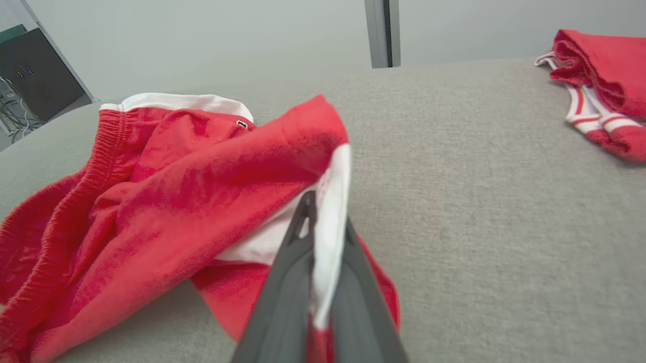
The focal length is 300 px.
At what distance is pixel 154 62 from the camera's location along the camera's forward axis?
850 millimetres

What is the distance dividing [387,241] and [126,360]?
0.154 metres

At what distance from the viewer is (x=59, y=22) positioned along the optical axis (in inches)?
33.67

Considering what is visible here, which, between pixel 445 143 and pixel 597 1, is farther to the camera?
pixel 597 1

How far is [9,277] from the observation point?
0.182m

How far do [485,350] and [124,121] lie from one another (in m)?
0.266

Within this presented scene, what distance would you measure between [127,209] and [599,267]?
9.84 inches

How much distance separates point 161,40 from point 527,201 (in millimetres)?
920

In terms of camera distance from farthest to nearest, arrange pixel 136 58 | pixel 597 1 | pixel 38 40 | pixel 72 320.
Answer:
pixel 38 40, pixel 136 58, pixel 597 1, pixel 72 320

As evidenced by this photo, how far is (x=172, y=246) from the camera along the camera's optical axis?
14.9 centimetres

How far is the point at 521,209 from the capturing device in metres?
0.168

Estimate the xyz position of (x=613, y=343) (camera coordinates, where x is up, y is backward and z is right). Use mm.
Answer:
(-66, -115, 118)

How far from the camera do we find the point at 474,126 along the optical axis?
0.761 ft

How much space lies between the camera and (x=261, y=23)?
0.681 metres

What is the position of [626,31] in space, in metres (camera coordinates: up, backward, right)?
(0.262, -0.492, 0.528)

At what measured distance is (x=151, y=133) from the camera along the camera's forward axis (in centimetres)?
22.6

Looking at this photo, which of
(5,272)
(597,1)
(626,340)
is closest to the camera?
(626,340)

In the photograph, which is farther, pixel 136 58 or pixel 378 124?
pixel 136 58

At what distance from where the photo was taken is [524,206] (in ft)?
0.553

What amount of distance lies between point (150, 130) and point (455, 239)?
225mm

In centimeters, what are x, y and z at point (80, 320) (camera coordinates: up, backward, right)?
(-7.2, -15.0, -12.5)

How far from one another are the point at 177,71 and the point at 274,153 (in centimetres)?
87.0

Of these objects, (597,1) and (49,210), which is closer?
(49,210)
